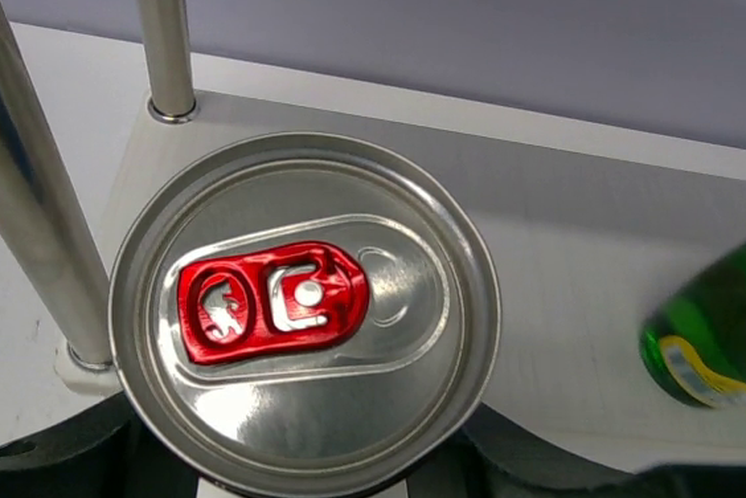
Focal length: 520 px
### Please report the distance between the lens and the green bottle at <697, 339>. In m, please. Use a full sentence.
Looking through the camera, the green bottle at <697, 339> is about 0.243m away.

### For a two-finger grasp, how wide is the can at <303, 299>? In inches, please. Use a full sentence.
To fit around the can at <303, 299>, the fingers should spread 2.5in.

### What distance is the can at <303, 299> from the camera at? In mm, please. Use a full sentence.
The can at <303, 299> lies at roughly 87mm from the camera.

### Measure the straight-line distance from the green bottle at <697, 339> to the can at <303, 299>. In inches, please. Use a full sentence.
Measured in 3D, the distance from the green bottle at <697, 339> to the can at <303, 299> is 9.4in.

